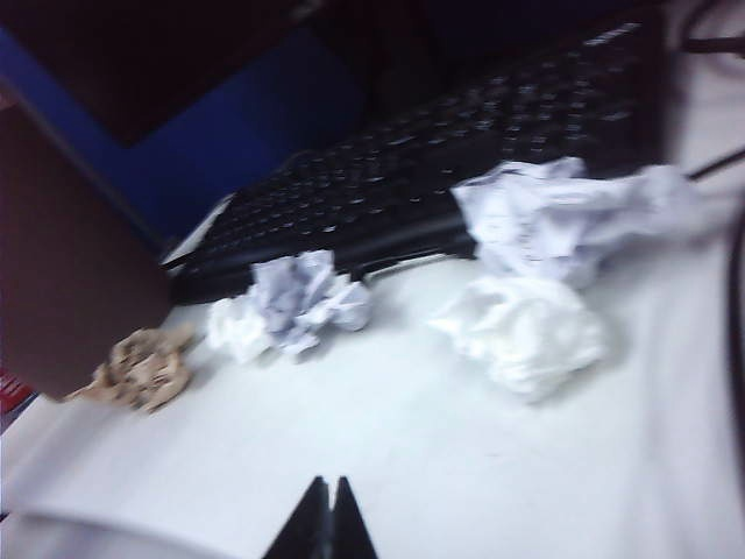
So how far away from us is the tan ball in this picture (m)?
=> 0.367
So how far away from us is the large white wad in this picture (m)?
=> 0.182
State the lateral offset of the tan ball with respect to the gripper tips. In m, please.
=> 0.161 to the left
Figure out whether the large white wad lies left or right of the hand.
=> right
